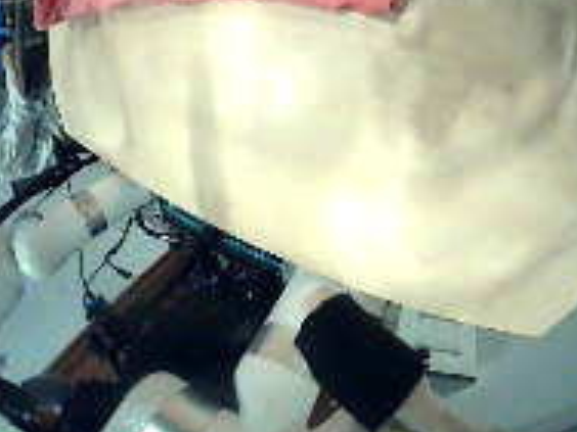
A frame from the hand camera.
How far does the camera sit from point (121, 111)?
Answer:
Approximately 12.0 in.
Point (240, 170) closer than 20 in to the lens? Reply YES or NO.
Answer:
YES.
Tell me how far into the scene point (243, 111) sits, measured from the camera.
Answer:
Approximately 8.1 in.
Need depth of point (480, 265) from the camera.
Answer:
Approximately 7.4 in.
